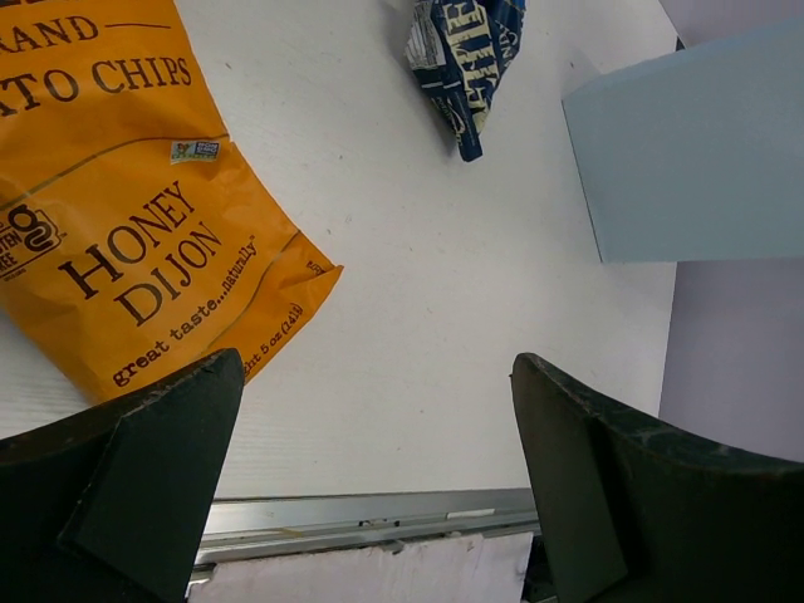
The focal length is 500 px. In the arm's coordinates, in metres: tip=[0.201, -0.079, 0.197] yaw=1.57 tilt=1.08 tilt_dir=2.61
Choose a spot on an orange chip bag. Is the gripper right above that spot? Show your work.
Orange chip bag: at (126, 214)
Spot straight below the gripper: (201, 334)
Offset right in the picture ≈ -0.034 m
Offset up in the picture ≈ 0.057 m
Picture right, in the arm's axes = (cos(yaw), sin(yaw)) = (cos(1.57), sin(1.57)) = (0.001, 1.000)
Picture up, in the arm's axes = (-sin(yaw), cos(yaw)) = (-1.000, 0.001)
Move = offset right × picture right + offset up × picture up = -0.034 × (0.001, 1.000) + 0.057 × (-1.000, 0.001) = (-0.057, -0.034) m
Target = tip + move = (0.201, -0.079) + (-0.057, -0.034) = (0.144, -0.113) m
Length of the move = √((-0.057)² + (-0.034)²) = 0.066 m
Lined up (within 0.02 m)? 0.066 ≥ 0.02, so no
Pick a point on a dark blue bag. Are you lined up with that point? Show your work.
Dark blue bag: at (465, 50)
Spot straight below the gripper: (201, 334)
Offset right in the picture ≈ 0.204 m
Offset up in the picture ≈ 0.209 m
Picture right, in the arm's axes = (cos(yaw), sin(yaw)) = (cos(1.57), sin(1.57)) = (0.001, 1.000)
Picture up, in the arm's axes = (-sin(yaw), cos(yaw)) = (-1.000, 0.001)
Move = offset right × picture right + offset up × picture up = 0.204 × (0.001, 1.000) + 0.209 × (-1.000, 0.001) = (-0.209, 0.204) m
Target = tip + move = (0.201, -0.079) + (-0.209, 0.204) = (-0.008, 0.125) m
Length of the move = √((-0.209)² + 0.204²) = 0.292 m
Lined up (within 0.02 m)? 0.292 ≥ 0.02, so no
